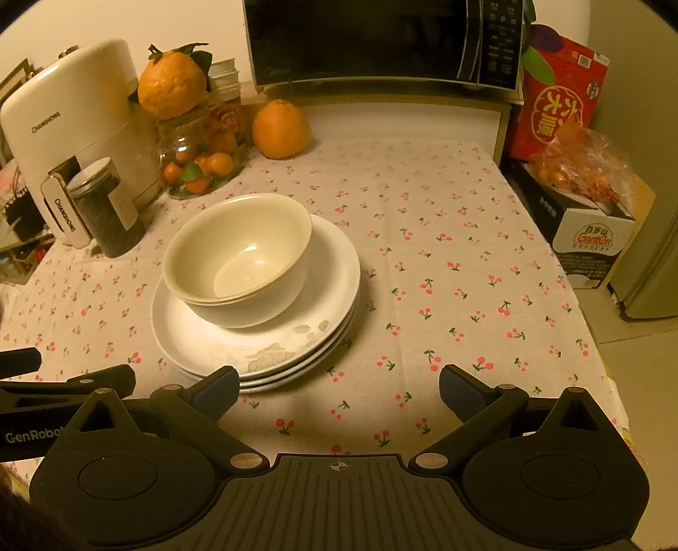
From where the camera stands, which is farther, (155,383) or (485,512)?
(155,383)

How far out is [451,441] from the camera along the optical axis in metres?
0.064

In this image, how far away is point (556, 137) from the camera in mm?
526

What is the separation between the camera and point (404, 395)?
212 millimetres

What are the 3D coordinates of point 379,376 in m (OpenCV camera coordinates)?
(0.029, 0.061, 0.223)

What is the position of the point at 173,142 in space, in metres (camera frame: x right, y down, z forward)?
(-0.235, -0.211, 0.365)

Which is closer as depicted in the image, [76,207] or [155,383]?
[155,383]

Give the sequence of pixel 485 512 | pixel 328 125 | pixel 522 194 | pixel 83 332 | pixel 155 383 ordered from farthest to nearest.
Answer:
pixel 522 194, pixel 328 125, pixel 83 332, pixel 155 383, pixel 485 512

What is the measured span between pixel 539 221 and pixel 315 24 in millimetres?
579

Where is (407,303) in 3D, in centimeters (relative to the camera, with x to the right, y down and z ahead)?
(5.8, 0.9, 26.7)

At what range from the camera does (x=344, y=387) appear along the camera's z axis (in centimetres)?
21.9

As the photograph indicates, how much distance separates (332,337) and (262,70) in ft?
1.421

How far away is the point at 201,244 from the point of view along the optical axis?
23.9cm

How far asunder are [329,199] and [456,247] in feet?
0.536

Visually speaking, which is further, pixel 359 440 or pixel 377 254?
pixel 377 254

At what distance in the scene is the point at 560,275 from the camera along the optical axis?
0.274 metres

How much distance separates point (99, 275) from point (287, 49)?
1.367 feet

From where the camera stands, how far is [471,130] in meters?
0.502

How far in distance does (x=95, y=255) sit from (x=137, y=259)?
0.326 feet

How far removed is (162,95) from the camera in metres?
0.285

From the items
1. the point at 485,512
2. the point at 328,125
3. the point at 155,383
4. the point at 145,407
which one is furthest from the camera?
the point at 328,125

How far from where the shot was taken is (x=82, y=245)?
1.050ft

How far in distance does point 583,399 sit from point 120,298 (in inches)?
15.15
